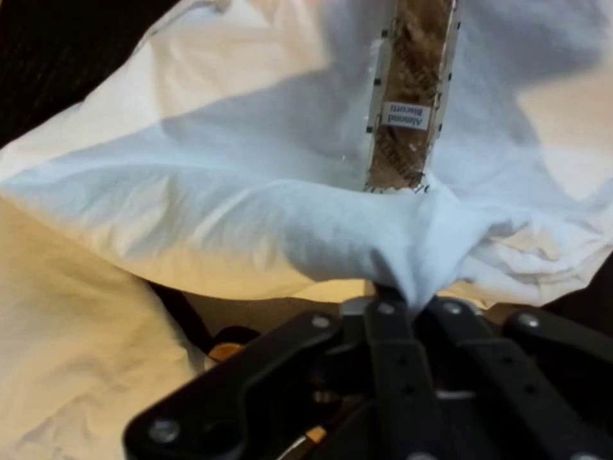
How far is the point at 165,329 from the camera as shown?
0.307 metres

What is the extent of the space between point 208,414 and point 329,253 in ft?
0.253

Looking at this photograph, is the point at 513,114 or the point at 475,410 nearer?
the point at 475,410

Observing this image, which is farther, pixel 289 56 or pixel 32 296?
pixel 32 296

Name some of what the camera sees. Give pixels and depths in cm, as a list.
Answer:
- chocolate (409, 75): 22.9 cm
- label (407, 116): 23.4 cm

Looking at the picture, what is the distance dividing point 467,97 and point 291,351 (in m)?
0.197

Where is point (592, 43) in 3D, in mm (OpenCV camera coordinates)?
(142, -92, 232)

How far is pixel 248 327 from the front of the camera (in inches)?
13.08

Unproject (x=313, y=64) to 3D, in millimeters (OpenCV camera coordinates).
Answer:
(4, -89, 251)

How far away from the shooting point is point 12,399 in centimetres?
32.1

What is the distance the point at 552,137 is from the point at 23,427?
0.388 metres

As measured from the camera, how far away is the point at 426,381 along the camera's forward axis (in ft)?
0.299

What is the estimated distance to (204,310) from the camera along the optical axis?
329mm

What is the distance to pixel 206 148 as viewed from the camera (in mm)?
266

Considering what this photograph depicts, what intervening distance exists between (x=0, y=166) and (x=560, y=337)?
23.2 cm

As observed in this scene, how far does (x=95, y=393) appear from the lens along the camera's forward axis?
0.321 metres

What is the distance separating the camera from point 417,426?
0.250 ft

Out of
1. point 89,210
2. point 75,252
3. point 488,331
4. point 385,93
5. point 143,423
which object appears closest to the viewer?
point 143,423
